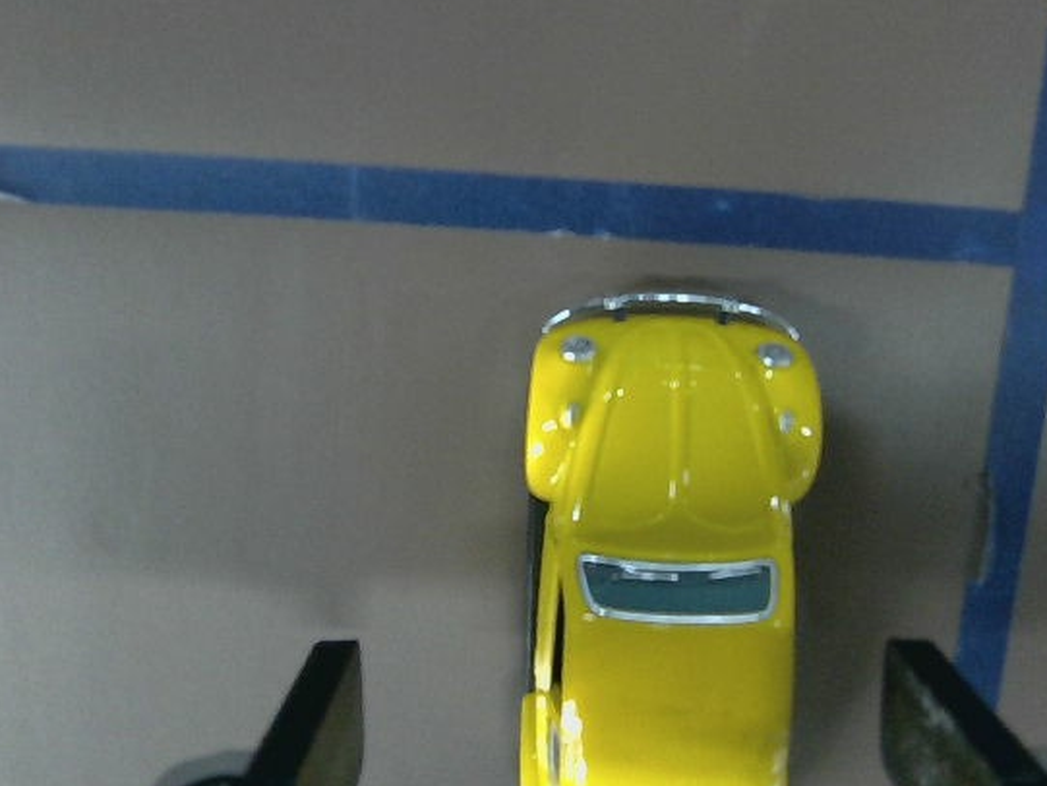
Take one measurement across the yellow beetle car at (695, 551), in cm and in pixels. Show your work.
True span ≈ 4.2 cm
Opposite edges: (535, 548), (794, 553)
Apparent span = √((794 − 535)² + (553 − 548)²) = 259 px
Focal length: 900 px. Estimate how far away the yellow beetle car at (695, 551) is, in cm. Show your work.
Depth = focal length × true span / apparent span = 900 × 4.2 / 259 = 14.6 cm
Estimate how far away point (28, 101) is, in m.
0.155
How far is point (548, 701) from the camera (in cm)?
14.3
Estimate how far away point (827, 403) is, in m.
0.165
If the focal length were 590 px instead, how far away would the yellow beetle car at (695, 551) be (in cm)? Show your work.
Depth = focal length × true span / apparent span = 590 × 4.2 / 259 = 9.6 cm
